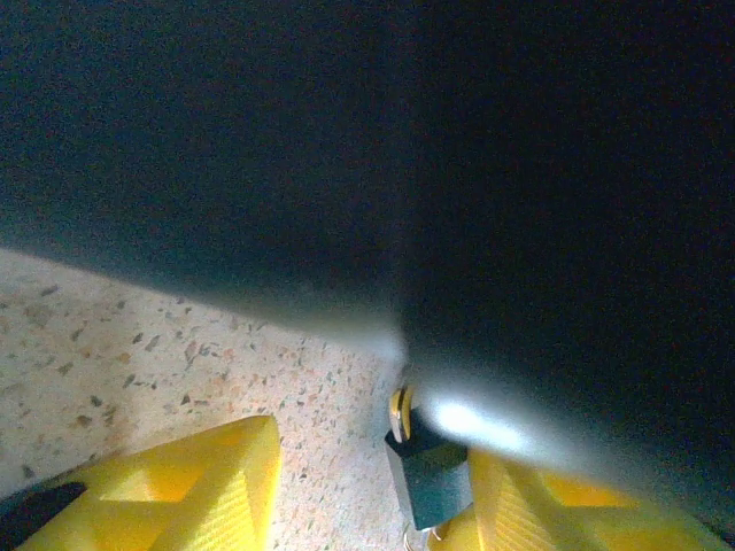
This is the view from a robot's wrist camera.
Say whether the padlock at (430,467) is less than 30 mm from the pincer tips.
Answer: Yes
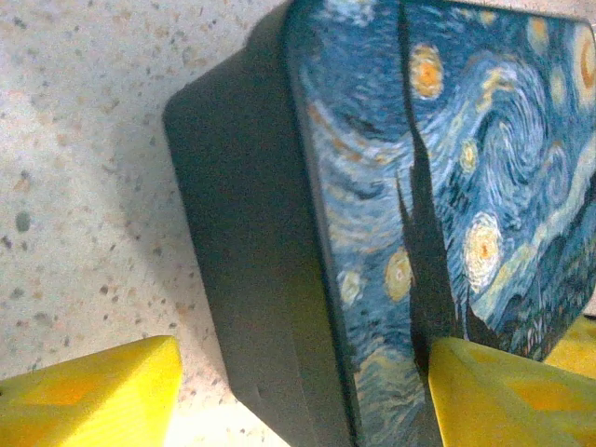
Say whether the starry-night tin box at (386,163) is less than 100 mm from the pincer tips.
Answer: Yes
